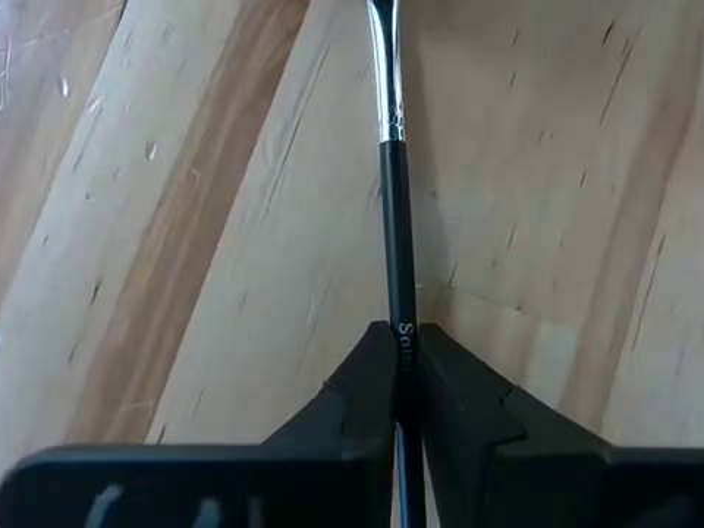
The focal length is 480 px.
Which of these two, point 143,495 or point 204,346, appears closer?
point 143,495

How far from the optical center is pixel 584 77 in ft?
0.351

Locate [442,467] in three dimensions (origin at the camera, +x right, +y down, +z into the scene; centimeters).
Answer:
(1.5, 3.5, 8.0)

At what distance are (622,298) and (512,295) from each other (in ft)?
0.080

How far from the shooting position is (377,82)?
0.353 feet

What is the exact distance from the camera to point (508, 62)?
108 millimetres

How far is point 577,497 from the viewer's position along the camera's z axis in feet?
0.133

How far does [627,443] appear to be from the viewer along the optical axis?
0.100 m

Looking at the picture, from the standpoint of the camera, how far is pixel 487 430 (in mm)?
62

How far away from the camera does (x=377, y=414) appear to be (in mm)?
65

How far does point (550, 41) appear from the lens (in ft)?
0.355

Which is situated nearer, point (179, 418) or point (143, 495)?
point (143, 495)

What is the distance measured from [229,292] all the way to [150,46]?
61mm

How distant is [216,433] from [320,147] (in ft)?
0.221

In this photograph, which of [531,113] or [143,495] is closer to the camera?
[143,495]

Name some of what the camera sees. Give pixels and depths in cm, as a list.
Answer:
- silver ferrule [383, 60]: 10.7 cm
- black handle [402, 336]: 9.9 cm

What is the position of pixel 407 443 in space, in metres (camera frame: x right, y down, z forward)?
(0.011, 0.036, 0.095)
